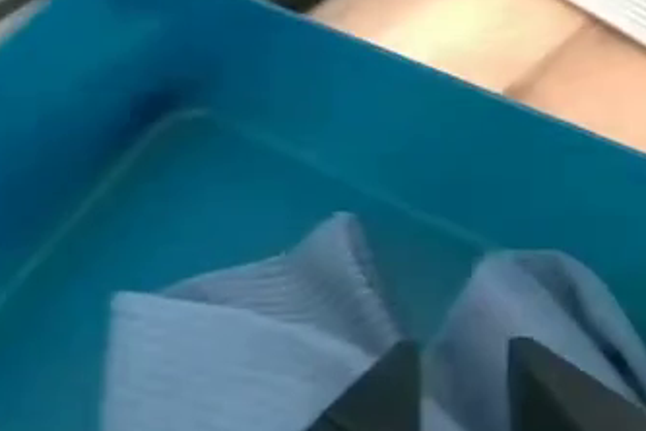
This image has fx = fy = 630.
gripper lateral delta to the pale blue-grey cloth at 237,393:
left: 62 mm
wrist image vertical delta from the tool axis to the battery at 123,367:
no battery in view
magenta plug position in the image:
no magenta plug visible
